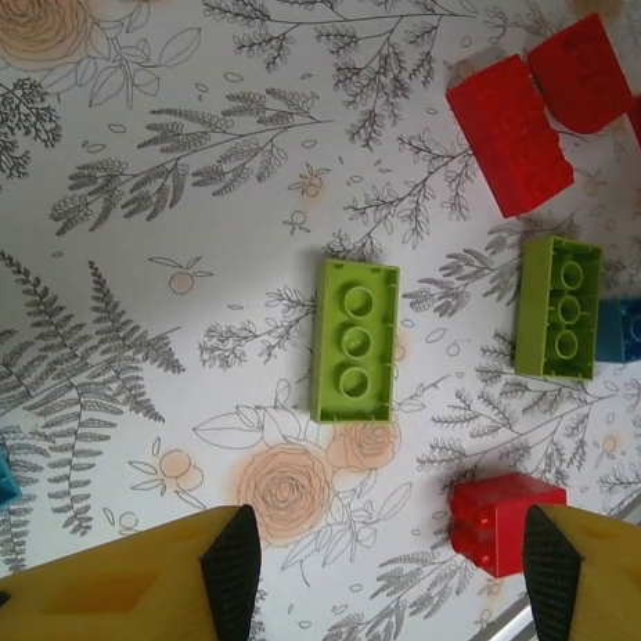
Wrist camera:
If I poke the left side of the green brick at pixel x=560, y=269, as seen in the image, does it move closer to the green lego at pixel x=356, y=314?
no

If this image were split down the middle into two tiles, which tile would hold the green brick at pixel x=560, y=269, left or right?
right

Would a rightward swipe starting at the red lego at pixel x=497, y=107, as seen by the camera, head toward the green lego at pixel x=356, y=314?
no

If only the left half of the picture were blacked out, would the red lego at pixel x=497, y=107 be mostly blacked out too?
no

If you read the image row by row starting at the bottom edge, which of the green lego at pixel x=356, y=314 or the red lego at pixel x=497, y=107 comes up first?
the green lego

